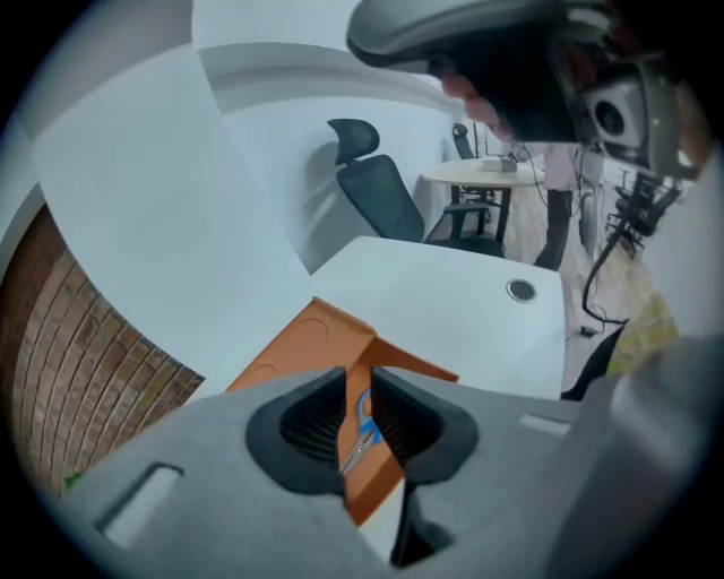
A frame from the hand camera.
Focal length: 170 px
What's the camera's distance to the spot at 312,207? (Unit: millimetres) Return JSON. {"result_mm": 654}
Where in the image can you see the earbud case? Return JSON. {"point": null}
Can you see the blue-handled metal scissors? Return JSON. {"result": true}
